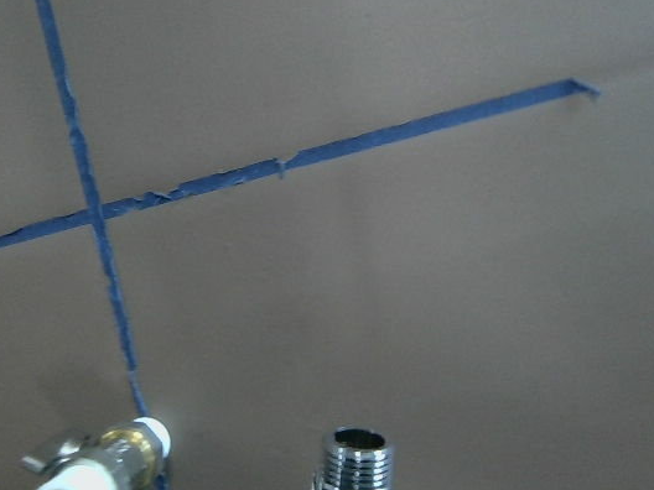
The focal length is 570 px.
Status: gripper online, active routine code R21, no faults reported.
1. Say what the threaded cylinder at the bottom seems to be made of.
It seems to be made of shiny, chrome-like metal.
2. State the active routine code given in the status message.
R21
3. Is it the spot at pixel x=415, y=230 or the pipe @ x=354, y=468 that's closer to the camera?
the pipe @ x=354, y=468
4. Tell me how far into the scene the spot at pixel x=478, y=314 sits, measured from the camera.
34.7 centimeters
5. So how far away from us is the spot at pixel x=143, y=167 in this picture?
36.6 centimeters
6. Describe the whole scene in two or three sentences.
A plain grey-brown surface is marked with two strips of blue tape that cross on the left side. At the bottom, a shiny threaded metal cylinder with an open end points upward. In the lower left corner is a blurry fitting with white and brassy metallic parts.
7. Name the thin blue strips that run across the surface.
They look like strips of blue tape.
